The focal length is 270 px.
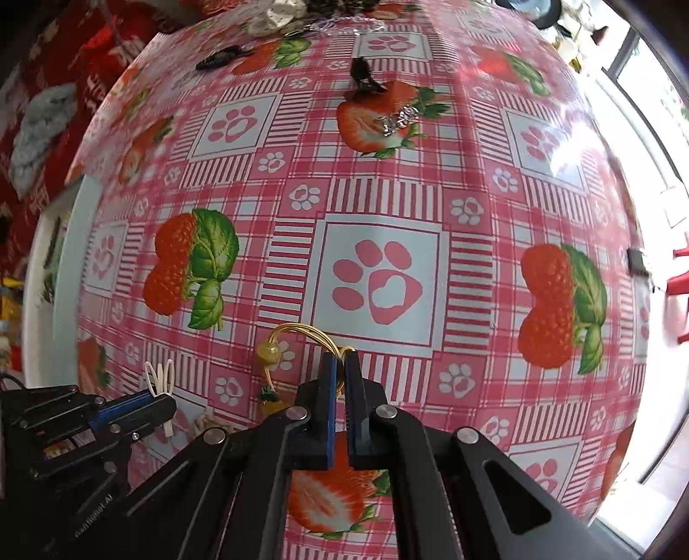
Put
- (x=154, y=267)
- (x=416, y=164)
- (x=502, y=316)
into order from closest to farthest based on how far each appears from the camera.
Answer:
1. (x=502, y=316)
2. (x=416, y=164)
3. (x=154, y=267)

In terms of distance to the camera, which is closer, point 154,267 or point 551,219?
point 551,219

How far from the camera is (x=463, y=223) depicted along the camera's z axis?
0.445 ft

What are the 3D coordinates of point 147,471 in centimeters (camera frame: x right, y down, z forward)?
(-16.5, 15.4, 14.6)

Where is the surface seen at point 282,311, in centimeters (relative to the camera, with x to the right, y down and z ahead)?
(-3.0, 0.9, 14.5)

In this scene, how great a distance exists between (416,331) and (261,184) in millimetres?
133

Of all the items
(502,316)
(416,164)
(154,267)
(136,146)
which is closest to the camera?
(502,316)

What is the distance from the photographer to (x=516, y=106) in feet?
0.462

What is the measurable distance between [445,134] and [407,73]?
3.09 inches

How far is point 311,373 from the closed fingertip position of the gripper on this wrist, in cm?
1.9

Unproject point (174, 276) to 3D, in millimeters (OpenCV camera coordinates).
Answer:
(-115, -13, 162)

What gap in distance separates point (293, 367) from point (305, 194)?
0.335ft

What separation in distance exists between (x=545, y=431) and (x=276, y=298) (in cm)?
18.6

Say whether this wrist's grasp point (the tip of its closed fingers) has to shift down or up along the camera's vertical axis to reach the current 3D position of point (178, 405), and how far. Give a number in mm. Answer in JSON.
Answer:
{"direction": "down", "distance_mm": 40}

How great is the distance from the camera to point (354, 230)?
145 mm

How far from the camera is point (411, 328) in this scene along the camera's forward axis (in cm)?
13.2

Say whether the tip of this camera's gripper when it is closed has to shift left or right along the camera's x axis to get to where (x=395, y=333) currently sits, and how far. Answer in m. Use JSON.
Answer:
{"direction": "right", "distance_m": 0.028}

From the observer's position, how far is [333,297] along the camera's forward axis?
5.56 inches

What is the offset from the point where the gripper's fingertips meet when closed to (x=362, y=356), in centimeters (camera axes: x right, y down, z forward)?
(1.2, -0.5, 0.4)

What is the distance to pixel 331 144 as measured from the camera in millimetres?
157

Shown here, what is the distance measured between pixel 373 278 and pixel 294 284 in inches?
1.71

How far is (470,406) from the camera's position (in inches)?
4.73

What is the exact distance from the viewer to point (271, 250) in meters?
0.152

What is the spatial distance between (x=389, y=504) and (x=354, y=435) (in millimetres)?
98

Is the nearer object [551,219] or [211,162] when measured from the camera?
[551,219]

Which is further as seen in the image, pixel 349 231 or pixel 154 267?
pixel 154 267

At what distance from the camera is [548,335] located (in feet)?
0.386
